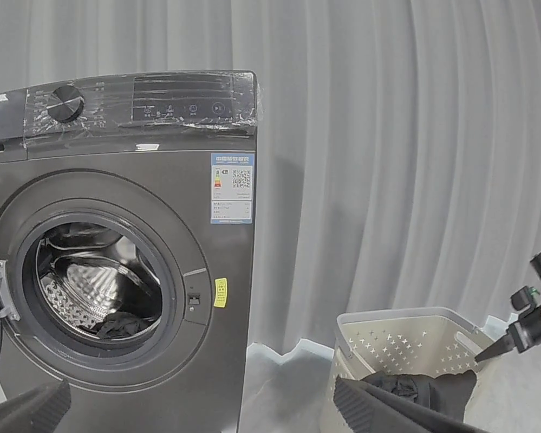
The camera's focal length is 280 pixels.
From the camera, how far is point (287, 266)? Give it in millimeters. Reply in plain English.
Estimated at 956 mm.
Along the viewing direction, how far away is point (177, 372)? Give it in millimeters. Reply in plain English.
482 mm or so.
Guess how far point (274, 336) is from the lens. Give it in millimeters. Reply in plain English.
It's about 1019 mm away.
From where the camera sits, does point (86, 209) lie nearer than point (176, 380)? Reply YES or NO.
YES.
depth of point (150, 212)
Give it in millimeters. Reply in plain English.
Approximately 422 mm.
What is the depth value of point (402, 172)? Give it in millimeters. Reply in plain English.
That's 990 mm.
